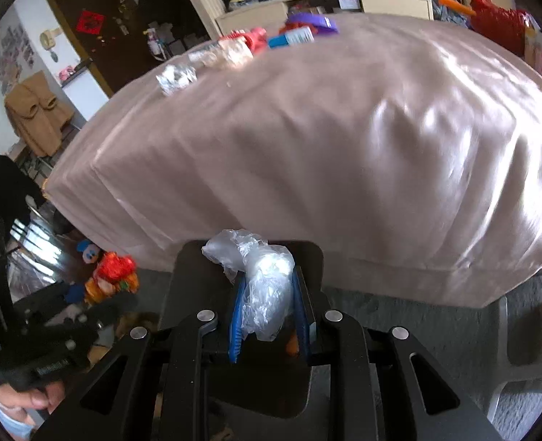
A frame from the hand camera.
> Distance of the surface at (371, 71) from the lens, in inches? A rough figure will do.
~5 in
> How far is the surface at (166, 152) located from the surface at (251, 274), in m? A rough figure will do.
~0.12 m
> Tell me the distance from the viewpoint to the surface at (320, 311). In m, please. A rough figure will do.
~0.08 m
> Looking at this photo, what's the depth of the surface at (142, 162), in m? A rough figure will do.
~0.18 m
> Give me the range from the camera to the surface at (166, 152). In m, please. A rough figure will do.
~0.16 m
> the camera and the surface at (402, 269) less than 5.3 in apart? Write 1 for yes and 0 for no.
0
